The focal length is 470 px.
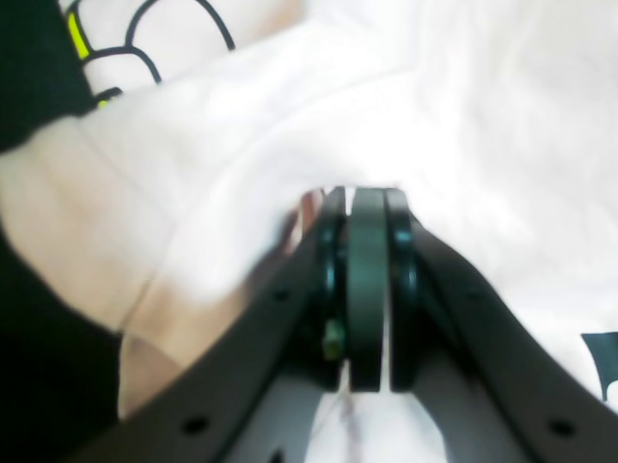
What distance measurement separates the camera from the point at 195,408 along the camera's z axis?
0.206 feet

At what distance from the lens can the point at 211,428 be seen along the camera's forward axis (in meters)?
0.059

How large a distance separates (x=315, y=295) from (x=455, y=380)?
0.097 ft

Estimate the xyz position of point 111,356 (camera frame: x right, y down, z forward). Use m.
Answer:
(-0.075, 0.049, 0.193)

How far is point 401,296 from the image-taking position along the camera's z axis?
0.291 feet

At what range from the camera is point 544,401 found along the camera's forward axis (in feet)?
0.189

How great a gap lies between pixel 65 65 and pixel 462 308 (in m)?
0.160

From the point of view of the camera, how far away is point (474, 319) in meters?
0.074

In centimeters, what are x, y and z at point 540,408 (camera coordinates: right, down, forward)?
(3.0, 2.3, 5.6)

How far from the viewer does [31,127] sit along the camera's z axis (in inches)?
7.14

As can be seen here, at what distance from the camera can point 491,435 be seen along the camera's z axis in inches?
2.39

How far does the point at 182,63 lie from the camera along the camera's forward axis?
0.162 metres

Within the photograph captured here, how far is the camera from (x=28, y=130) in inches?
7.15

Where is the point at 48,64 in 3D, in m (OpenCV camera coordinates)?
(-0.086, -0.056, 0.176)

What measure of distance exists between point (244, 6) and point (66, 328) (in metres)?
0.136

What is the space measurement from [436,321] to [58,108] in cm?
15.6
